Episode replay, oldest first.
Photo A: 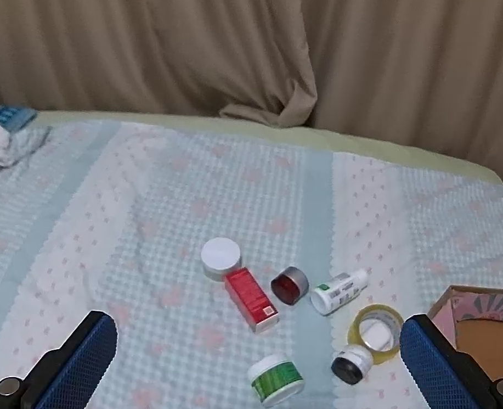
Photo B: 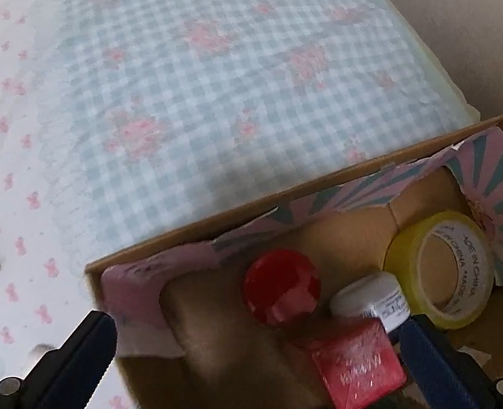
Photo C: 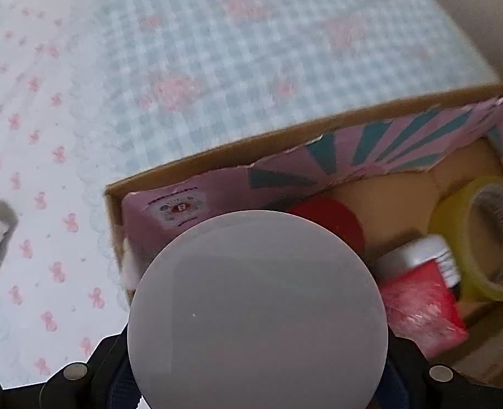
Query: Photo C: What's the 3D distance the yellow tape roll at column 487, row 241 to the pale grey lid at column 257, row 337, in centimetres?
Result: 25.6
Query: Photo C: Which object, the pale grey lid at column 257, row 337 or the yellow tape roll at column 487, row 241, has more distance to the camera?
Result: yellow tape roll
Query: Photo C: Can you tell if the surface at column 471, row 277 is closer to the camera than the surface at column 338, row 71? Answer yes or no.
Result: Yes
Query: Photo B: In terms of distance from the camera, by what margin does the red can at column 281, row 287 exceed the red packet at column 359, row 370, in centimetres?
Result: 6.7
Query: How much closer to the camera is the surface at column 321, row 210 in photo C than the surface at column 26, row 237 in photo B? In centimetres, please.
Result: 4.1
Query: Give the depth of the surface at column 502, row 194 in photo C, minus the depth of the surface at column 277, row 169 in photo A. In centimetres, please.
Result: -60.1
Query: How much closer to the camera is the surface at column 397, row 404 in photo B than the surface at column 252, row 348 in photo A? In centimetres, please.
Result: 31.6
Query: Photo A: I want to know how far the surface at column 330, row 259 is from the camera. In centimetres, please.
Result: 63.3
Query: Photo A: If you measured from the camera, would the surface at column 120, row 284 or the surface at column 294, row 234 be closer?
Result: surface at column 120, row 284
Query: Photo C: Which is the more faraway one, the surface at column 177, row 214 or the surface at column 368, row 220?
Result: surface at column 368, row 220
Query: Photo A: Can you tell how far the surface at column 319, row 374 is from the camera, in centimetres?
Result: 47.1
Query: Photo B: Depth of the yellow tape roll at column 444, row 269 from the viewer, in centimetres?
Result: 26.8
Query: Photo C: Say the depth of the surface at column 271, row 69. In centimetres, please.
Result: 27.2
